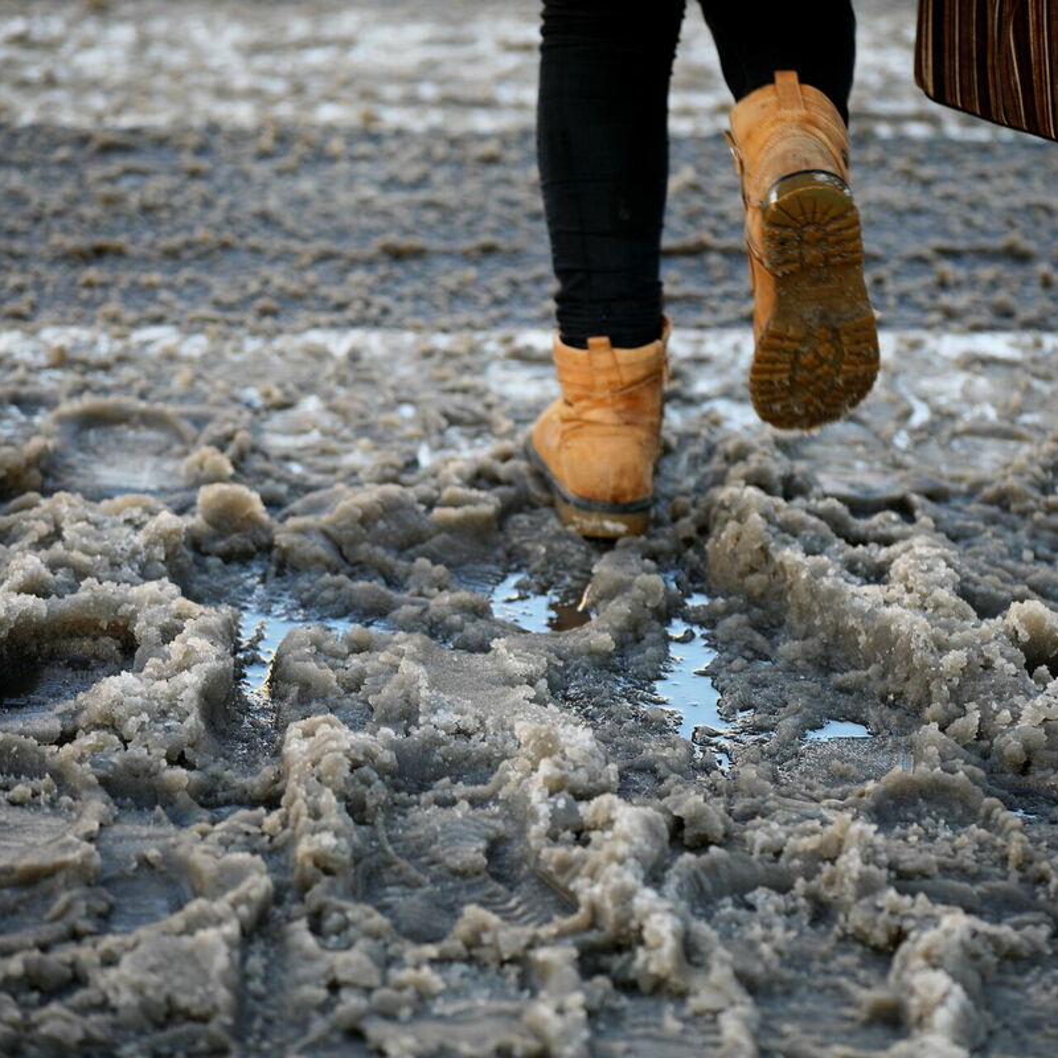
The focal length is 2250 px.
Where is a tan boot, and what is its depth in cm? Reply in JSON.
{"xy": [803, 257], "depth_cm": 175.9}
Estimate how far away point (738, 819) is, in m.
1.60
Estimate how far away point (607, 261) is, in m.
1.88
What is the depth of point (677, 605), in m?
1.91
